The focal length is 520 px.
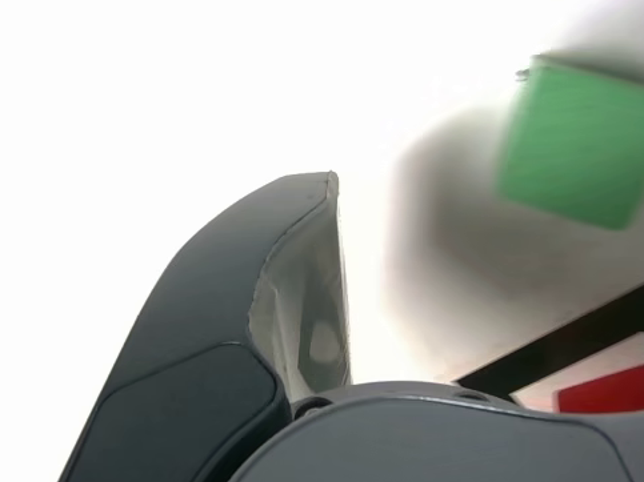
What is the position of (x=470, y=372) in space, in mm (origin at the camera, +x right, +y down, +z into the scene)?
(66, 59, 233)

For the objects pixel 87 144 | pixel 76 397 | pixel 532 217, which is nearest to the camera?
pixel 532 217

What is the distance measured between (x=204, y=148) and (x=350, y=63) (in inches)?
2.97

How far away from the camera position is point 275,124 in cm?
21.3

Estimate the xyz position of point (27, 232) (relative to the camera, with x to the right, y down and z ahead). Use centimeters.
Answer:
(-15.9, -0.5, 28.2)

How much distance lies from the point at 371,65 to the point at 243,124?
6.0 cm

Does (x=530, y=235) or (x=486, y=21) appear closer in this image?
(x=486, y=21)

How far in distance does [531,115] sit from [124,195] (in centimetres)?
18.8

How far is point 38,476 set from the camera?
1.231 ft

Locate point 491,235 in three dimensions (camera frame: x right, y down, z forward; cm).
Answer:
(6.7, -0.2, 20.5)

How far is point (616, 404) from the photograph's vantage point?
0.211 metres

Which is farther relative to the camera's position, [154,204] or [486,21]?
[154,204]

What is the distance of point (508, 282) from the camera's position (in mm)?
210

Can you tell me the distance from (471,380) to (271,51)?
0.165 meters

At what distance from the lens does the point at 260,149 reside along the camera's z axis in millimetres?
220

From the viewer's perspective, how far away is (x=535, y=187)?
0.507ft

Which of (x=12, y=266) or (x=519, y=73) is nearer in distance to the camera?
(x=519, y=73)

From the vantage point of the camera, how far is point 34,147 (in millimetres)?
257

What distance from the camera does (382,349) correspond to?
24.2 centimetres

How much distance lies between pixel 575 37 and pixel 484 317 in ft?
0.373

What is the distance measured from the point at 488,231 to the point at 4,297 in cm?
27.6

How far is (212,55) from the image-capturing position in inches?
8.24

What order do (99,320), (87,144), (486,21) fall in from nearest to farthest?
(486,21)
(87,144)
(99,320)
